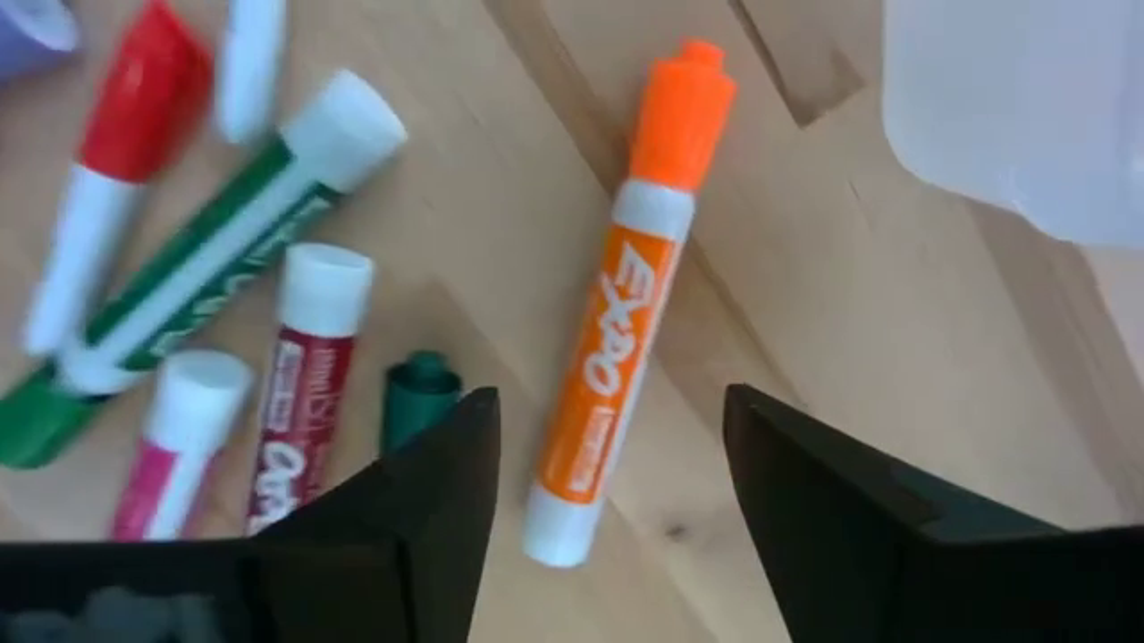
(1) Is the orange marker at <630, 308> small enough across to fit a 35 millimetres opening?
A) Yes
B) No
Solution: A)
(2) What's the depth to the orange marker at <630, 308>?
A) 911 millimetres
B) 242 millimetres
C) 125 millimetres
D) 469 millimetres
Solution: C)
(3) Estimate the actual length of the orange marker at <630, 308>.
A) 124 millimetres
B) 252 millimetres
Solution: A)
(4) Camera distance of the table at <841, 358>?
A) 102 millimetres
B) 145 millimetres
Solution: B)
